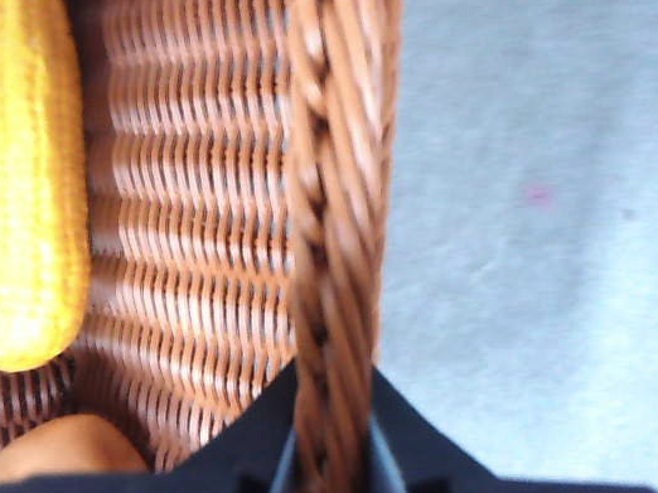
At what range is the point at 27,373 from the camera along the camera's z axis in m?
0.230

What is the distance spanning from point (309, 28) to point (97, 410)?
0.620ft

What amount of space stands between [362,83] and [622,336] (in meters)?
0.217

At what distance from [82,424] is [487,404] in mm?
177

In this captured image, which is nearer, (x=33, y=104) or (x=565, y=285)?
(x=33, y=104)

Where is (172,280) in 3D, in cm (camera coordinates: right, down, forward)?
(-5.3, 1.2, 19.4)

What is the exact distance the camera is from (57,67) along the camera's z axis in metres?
0.196

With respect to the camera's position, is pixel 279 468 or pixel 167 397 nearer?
pixel 279 468

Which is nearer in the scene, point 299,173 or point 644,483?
point 299,173

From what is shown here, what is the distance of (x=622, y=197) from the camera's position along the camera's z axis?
0.801 ft

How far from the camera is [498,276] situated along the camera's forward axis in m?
0.261

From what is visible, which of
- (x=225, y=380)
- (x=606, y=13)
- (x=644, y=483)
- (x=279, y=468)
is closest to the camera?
(x=279, y=468)

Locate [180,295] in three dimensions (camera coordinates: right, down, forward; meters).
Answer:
(-0.050, 0.017, 0.193)

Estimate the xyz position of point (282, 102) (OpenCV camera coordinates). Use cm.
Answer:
(-1.3, -4.1, 16.3)

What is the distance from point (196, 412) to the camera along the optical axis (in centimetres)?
19.2

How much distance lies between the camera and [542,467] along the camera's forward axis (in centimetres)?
26.7

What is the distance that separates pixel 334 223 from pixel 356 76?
23mm

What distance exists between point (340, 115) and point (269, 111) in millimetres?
82

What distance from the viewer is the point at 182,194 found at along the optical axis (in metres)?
0.188

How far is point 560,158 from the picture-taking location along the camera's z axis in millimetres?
248

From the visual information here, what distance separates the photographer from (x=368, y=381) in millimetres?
96

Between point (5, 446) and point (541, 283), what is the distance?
0.763 ft

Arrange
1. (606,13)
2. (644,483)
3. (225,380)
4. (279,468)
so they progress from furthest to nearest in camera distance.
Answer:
(644,483)
(606,13)
(225,380)
(279,468)
